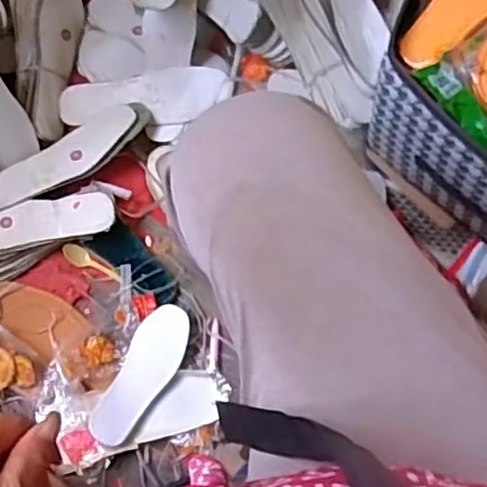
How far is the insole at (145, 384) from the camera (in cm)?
77.7
